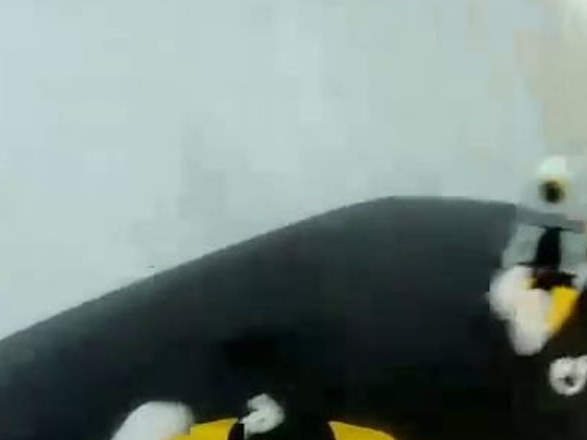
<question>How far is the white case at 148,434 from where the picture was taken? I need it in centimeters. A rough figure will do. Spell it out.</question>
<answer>fourteen centimetres</answer>
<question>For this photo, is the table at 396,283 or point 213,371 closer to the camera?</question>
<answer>point 213,371</answer>
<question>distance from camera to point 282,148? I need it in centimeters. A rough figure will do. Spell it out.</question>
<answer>seventy-three centimetres</answer>
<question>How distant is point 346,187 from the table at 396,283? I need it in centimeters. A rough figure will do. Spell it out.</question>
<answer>fifty-five centimetres</answer>
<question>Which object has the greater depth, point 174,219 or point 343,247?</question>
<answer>point 174,219</answer>
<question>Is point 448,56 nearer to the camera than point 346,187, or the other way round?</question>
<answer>point 448,56</answer>
